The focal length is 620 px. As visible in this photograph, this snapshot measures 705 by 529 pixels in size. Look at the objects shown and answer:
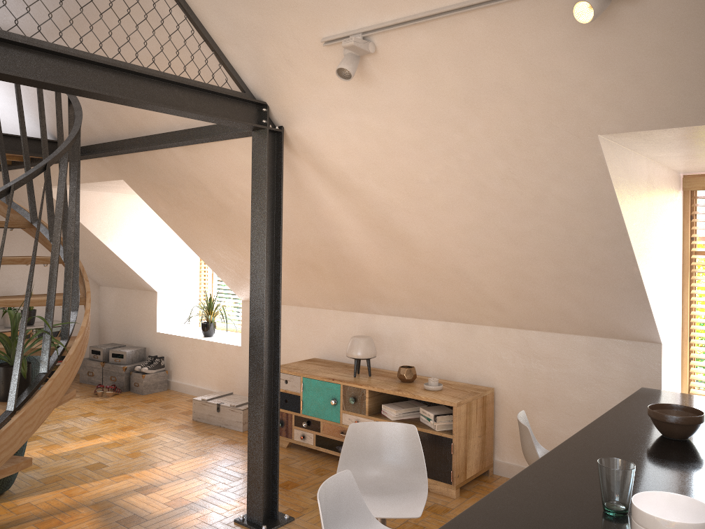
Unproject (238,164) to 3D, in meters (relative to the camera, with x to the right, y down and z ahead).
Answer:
(-0.79, -0.69, 4.27)

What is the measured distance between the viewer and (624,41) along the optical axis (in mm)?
2389

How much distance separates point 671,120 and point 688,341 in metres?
2.35

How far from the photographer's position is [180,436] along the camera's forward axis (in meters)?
5.38

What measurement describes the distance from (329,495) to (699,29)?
2.13 metres

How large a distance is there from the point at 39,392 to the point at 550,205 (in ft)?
8.96

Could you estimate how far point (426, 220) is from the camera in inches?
153

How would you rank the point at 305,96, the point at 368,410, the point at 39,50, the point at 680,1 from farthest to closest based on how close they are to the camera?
the point at 368,410 → the point at 305,96 → the point at 39,50 → the point at 680,1

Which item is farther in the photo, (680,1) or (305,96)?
(305,96)

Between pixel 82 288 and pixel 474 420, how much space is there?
2734 mm

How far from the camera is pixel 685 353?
14.3 feet

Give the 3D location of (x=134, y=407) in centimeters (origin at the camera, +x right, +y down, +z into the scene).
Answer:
(-219, 143, 629)

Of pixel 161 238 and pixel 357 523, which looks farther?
pixel 161 238

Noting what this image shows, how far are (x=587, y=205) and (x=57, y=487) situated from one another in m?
3.85

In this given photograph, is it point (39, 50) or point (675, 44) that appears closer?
point (675, 44)

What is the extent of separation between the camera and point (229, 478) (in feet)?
14.6

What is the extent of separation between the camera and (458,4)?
100 inches

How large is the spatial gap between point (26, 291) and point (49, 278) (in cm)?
20

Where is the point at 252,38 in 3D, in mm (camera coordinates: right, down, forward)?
(-530, -1190, 3224)

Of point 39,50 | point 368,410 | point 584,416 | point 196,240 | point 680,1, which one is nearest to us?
point 680,1

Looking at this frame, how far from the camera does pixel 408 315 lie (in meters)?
5.03

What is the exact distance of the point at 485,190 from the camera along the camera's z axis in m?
3.43

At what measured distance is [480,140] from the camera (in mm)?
3135
